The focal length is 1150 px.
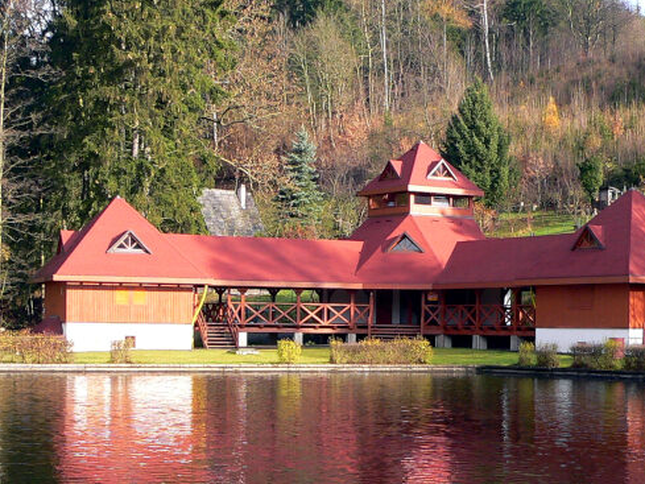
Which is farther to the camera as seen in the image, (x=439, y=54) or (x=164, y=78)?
(x=439, y=54)

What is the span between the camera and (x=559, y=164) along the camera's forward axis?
229 ft

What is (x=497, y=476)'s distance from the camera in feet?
50.0

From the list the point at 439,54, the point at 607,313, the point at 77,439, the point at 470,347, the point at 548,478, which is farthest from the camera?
the point at 439,54

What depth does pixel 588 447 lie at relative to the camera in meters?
18.2

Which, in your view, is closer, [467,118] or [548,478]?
[548,478]

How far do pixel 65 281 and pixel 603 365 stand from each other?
65.8 ft

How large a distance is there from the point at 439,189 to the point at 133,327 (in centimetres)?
1547

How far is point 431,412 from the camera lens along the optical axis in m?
23.9

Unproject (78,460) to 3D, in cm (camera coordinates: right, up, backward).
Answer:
(-345, -310, -1633)

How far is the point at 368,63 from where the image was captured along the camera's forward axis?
79973 millimetres

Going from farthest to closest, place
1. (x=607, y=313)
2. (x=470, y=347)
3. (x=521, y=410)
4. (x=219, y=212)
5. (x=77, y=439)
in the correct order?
(x=219, y=212)
(x=470, y=347)
(x=607, y=313)
(x=521, y=410)
(x=77, y=439)

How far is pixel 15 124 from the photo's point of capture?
5116 cm

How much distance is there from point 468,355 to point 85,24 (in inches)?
876

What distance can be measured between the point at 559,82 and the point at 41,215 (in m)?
39.7

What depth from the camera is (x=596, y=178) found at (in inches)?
2489

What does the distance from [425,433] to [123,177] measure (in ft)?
103

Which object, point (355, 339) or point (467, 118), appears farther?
point (467, 118)

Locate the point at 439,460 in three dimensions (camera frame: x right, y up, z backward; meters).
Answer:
(1.72, -3.21, -16.66)

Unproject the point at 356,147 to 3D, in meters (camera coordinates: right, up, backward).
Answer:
(2.17, 5.91, -71.99)

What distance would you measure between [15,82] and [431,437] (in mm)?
39638

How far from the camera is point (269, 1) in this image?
69669 mm

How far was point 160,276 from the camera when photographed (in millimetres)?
43847
